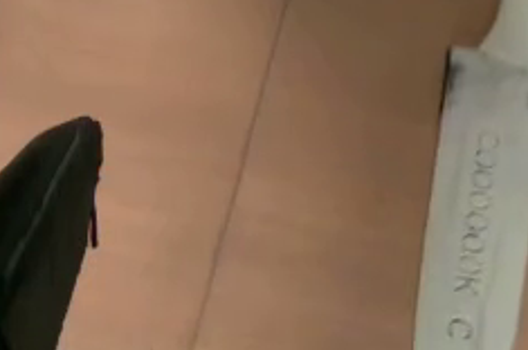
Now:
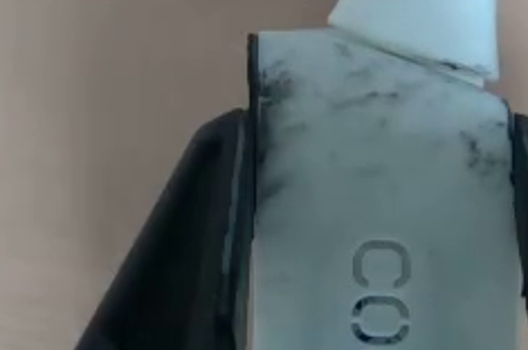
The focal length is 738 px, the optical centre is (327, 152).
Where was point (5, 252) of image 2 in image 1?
[312, 100]
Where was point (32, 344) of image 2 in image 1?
[321, 149]
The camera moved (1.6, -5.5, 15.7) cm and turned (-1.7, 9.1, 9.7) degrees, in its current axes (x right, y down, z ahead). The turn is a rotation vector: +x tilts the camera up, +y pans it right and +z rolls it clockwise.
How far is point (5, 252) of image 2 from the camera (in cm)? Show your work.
Match in image 1: (312, 100)
Lens distortion: small
Corrected for the turn = (312, 100) rotated by (1.7, -9.1, -9.7) degrees = (183, 90)
Shift in x = 183 - 5 = 178 px
Pixels from centre = 183 - 327 = -144 px
Depth = (focal length × move right - pixels from centre × move ahead) / shift = (738 × 1.6 - (-144) × 15.7) / 178 = (1180.8 - (-2260.8)) / 178 = 3441.6 / 178 = 19.3 cm
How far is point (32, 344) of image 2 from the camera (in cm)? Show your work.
Match in image 1: (321, 149)
Lens distortion: small
Corrected for the turn = (321, 149) rotated by (1.7, -9.1, -9.7) degrees = (201, 138)
Shift in y = 138 - 344 = -206 px
Pixels from centre = 138 - 152 = -14 px
Depth = (focal length × move down - pixels from centre × move ahead) / shift = (738 × (-5.5) - (-14) × 15.7) / (-206) = (-4059 - (-219.8)) / (-206) = -3839.2 / (-206) = 18.6 cm
